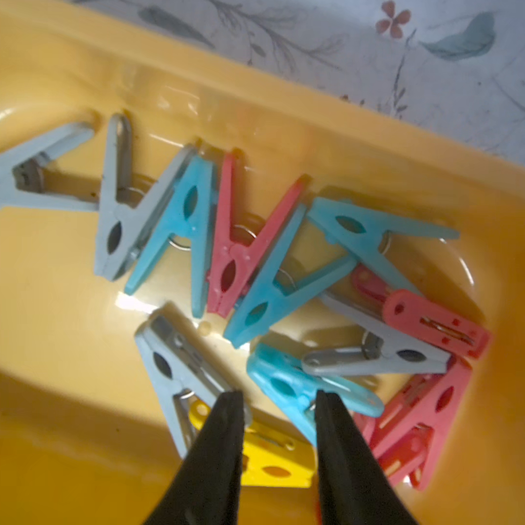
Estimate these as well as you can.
Would lining up on the red clothespin @ (416, 316) mean heading right?
yes

How does the arm need to move the fingertips, in the gripper frame, to reach the teal clothespin @ (355, 227)?
right: 3 cm, up: 3 cm, forward: 5 cm

Distance from the end of the fingers to the yellow clothespin @ (277, 456), please.
5 cm

Which way in the onboard image, up or down, gets the tool pointing at the red clothespin @ (416, 316)?
up

if the hand moves 1 cm straight ahead, does it still fall short of the red clothespin @ (416, 316)
yes

